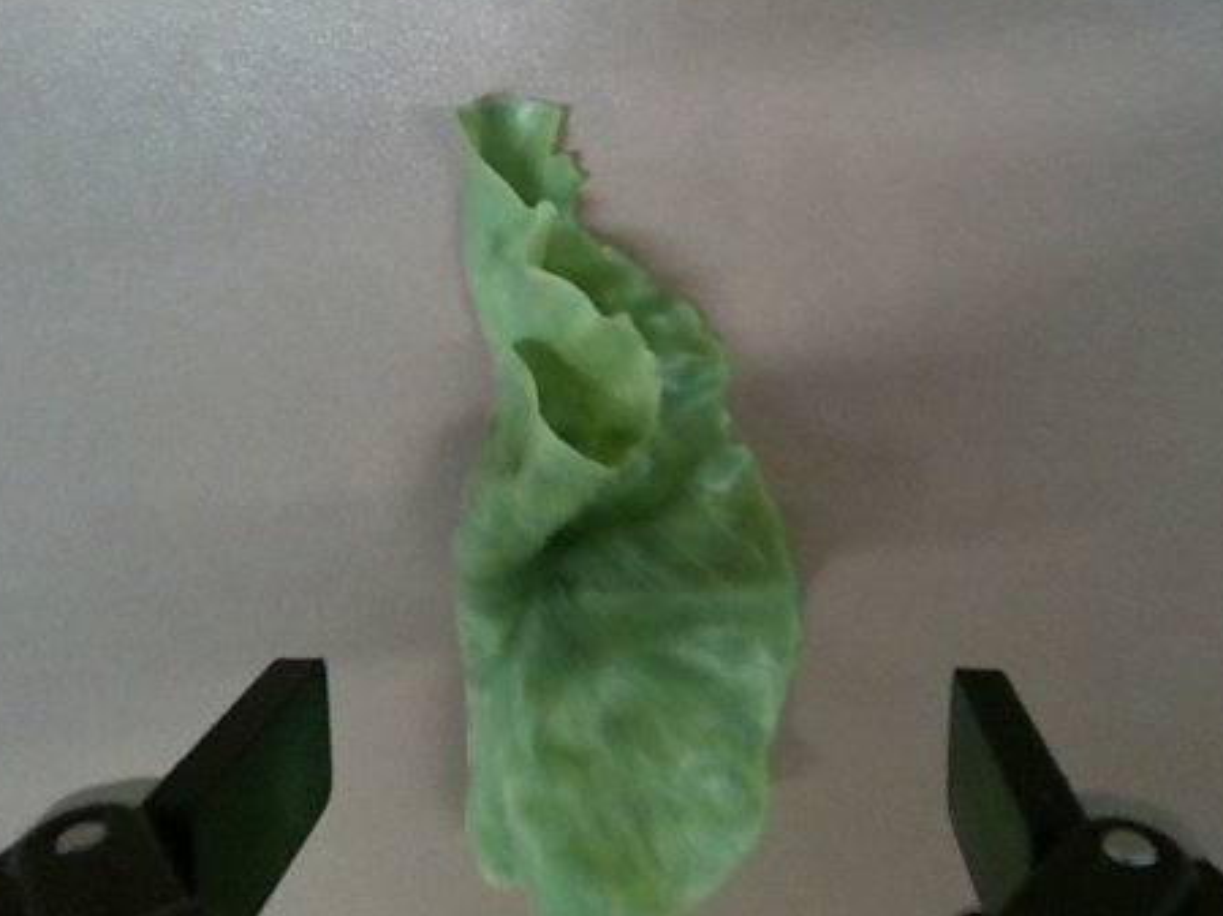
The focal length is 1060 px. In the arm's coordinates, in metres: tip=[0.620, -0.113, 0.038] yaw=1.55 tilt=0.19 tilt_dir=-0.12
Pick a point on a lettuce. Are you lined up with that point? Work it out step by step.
Lettuce: at (604, 610)
Going straight down, the gripper lands at: (655, 603)
Error right in the image ≈ -0.010 m
Error up in the image ≈ -0.002 m
Image right, in the arm's axes = (cos(yaw), sin(yaw)) = (cos(1.55), sin(1.55)) = (0.021, 1.000)
Image up, in the arm's axes = (-sin(yaw), cos(yaw)) = (-1.000, 0.021)
Move = error right × image right + error up × image up = -0.010 × (0.021, 1.000) + (-0.002) × (-1.000, 0.021) = (0.002, -0.010) m
Target = tip + move = (0.620, -0.113) + (0.002, -0.010) = (0.622, -0.123) m
Length of the move = √(0.002² + (-0.010)²) = 0.010 m
Lined up (within 0.02 m)? 0.010 < 0.02, so yes
